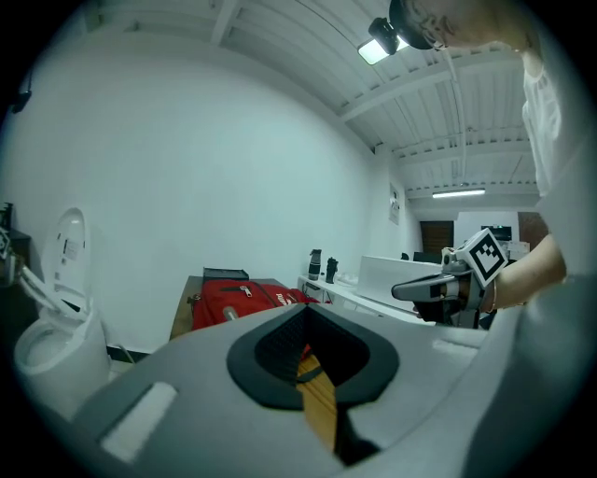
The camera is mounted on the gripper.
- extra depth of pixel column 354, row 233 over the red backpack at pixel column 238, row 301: 52in
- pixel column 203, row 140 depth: 27in
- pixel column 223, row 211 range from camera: 31in
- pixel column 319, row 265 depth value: 42in
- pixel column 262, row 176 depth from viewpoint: 37in
